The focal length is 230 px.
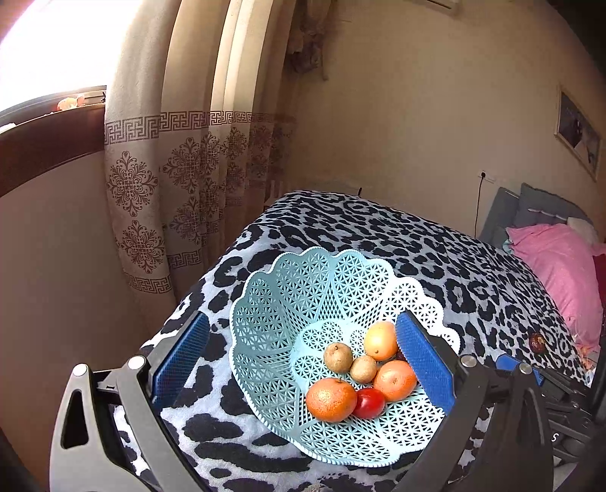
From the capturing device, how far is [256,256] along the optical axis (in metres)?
0.29

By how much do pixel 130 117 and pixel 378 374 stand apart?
1.889 ft

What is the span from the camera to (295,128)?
5.061ft

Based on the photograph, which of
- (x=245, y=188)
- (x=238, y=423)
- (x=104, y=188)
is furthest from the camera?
(x=245, y=188)

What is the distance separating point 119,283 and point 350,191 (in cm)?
156.8

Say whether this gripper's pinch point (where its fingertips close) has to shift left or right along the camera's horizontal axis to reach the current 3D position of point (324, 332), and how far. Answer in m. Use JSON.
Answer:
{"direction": "right", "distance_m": 0.025}

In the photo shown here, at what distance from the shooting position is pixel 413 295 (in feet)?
0.79

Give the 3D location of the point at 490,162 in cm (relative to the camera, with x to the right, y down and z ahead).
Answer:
(148.0, -67.2, 127.1)

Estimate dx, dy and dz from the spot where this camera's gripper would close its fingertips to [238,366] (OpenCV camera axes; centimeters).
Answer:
(-4.0, 4.3, 0.5)

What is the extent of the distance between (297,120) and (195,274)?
133.7 cm

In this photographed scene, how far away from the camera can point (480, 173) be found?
1.34 metres

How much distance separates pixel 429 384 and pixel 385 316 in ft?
0.62

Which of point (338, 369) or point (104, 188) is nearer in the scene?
point (338, 369)

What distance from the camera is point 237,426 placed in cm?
13.0

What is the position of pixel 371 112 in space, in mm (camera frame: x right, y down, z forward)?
(494, -945, 1378)

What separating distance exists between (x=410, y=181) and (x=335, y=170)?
0.57 metres

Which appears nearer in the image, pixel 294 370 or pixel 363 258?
pixel 294 370

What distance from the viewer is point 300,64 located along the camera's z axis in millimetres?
1122

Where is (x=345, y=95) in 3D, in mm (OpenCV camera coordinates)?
(314, -1069, 1352)

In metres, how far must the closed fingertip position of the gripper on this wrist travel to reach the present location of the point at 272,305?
0.09

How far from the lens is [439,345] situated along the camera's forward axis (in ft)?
0.25

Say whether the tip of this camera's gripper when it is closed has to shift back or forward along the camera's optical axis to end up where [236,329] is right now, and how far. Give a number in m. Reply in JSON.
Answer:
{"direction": "forward", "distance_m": 0.030}

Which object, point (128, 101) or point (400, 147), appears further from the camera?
point (400, 147)

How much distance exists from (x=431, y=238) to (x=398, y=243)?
0.11 meters

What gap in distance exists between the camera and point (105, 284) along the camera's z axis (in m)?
0.45

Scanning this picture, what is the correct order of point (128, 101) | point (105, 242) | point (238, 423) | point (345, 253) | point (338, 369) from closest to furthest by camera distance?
point (238, 423) → point (338, 369) → point (345, 253) → point (128, 101) → point (105, 242)

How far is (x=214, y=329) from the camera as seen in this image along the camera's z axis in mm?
201
